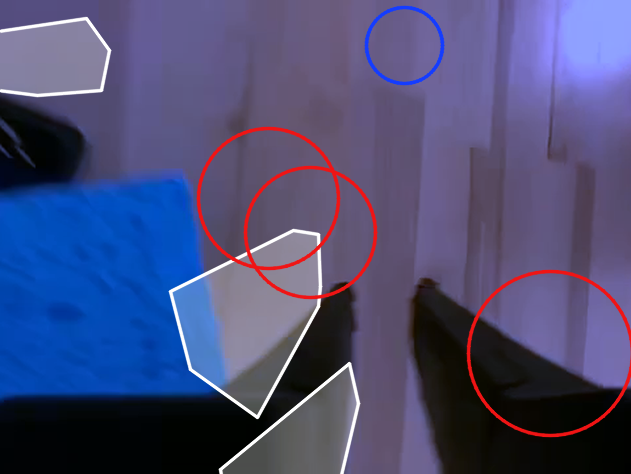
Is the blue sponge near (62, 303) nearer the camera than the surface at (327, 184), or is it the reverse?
blue sponge near (62, 303)
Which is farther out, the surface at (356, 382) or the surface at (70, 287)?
surface at (356, 382)
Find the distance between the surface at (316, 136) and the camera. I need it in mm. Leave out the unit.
199
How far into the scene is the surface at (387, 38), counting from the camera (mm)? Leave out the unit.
210
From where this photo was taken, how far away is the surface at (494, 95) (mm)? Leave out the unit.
232
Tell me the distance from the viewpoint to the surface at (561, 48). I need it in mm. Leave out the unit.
249
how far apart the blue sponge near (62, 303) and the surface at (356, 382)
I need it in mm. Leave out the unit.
136
